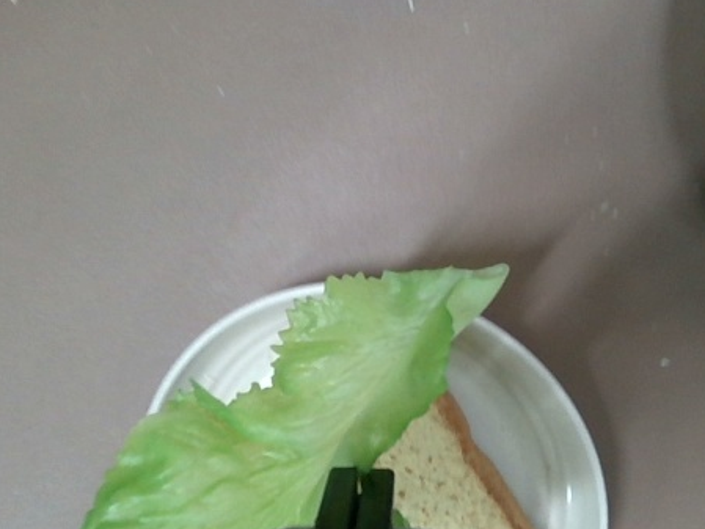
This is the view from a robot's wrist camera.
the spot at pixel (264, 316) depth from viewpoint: 24.7 centimetres
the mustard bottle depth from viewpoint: No mustard bottle in view
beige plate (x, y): (550, 440)
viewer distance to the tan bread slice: 24.1 centimetres
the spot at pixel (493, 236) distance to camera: 24.9 centimetres
